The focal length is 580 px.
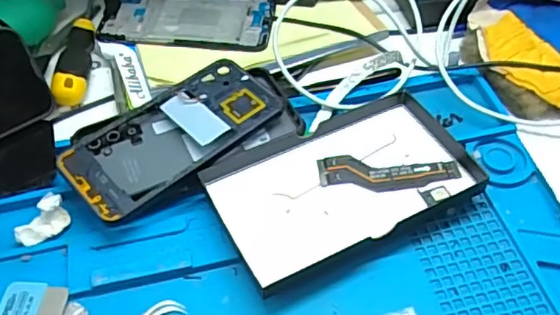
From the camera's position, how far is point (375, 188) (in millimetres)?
414

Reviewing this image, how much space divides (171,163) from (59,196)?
0.266 feet

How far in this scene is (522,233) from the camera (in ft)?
1.302

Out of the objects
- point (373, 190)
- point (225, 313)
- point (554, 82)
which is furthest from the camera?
point (554, 82)

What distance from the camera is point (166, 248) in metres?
0.389

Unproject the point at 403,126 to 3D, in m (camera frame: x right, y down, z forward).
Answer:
(0.096, -0.024, 0.450)

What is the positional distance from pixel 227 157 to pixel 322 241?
0.096 metres

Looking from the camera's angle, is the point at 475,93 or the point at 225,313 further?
the point at 475,93

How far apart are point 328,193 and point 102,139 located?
17.5 cm

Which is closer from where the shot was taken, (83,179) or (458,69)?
(83,179)

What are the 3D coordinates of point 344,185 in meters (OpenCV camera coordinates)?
(0.046, 0.020, 0.416)

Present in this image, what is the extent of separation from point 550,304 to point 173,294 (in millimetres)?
238

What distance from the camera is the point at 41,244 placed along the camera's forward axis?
1.306ft

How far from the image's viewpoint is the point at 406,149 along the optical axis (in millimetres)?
436

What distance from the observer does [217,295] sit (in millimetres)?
372

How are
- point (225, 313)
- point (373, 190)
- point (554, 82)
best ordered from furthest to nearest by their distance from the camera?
point (554, 82) → point (373, 190) → point (225, 313)

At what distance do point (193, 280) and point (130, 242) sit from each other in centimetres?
5.2

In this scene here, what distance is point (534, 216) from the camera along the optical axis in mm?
407

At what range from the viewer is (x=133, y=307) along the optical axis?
0.369 meters

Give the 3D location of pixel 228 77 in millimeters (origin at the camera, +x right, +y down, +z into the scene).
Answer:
(-41, -64, 463)

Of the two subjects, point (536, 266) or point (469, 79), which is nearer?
point (536, 266)

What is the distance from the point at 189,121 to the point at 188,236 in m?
0.090

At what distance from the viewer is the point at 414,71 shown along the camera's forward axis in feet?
1.603
